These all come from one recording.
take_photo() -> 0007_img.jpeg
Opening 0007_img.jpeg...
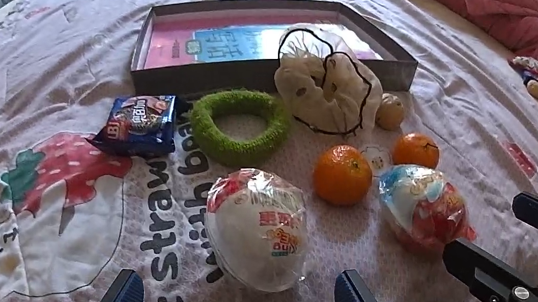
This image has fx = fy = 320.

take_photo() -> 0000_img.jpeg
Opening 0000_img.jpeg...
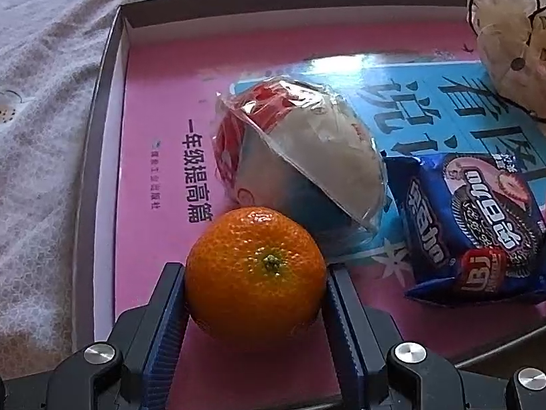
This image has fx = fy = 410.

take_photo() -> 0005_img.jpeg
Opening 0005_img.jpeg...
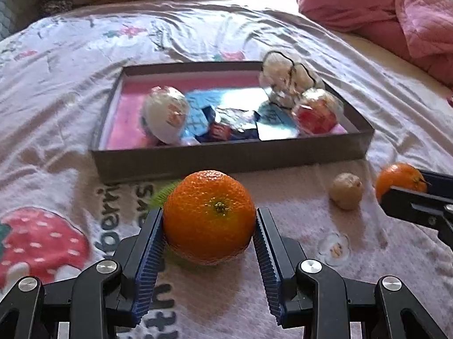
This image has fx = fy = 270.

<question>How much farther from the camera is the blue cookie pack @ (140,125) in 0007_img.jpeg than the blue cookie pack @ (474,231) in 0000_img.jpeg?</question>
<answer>3.7 inches</answer>
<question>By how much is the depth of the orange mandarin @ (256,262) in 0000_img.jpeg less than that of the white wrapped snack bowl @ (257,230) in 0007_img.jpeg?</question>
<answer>1.4 inches</answer>
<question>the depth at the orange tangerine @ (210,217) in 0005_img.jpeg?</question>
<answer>3.9 inches</answer>
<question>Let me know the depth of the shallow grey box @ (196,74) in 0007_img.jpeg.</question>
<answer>10.5 inches</answer>
